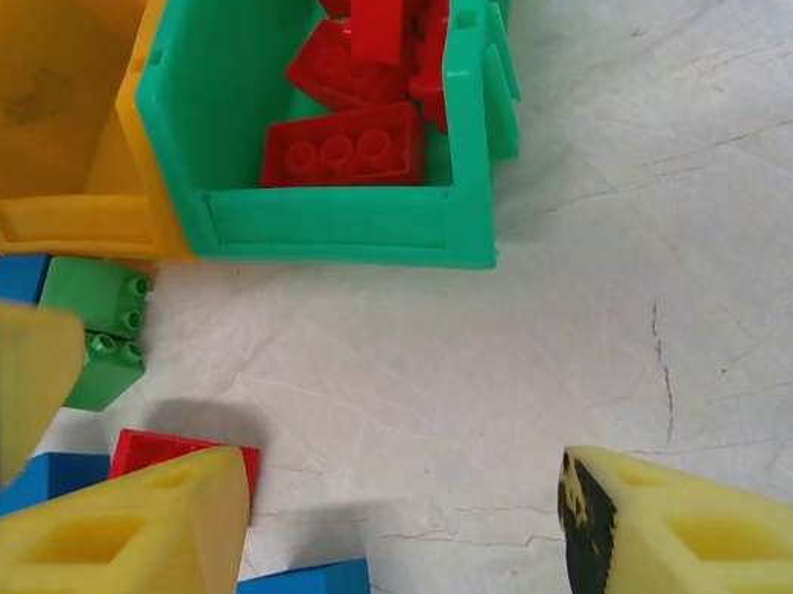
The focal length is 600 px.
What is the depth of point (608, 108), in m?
0.23
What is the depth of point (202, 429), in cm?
24.5
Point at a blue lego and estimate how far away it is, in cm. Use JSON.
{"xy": [327, 588], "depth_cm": 17.5}
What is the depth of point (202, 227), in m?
0.23
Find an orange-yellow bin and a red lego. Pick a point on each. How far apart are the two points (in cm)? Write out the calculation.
Orange-yellow bin: at (50, 166), depth ≈ 29.9 cm
Red lego: at (371, 145), depth ≈ 23.3 cm
Difference across the image ≈ 16.4 cm
Depth difference = 29.9 − 23.3 = 6.6 cm
Distance = √(difference across the image² + depth difference²) = √(16.4² + 6.6²) = 17.7 cm
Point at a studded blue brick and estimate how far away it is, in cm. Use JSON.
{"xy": [20, 274], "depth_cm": 27.1}
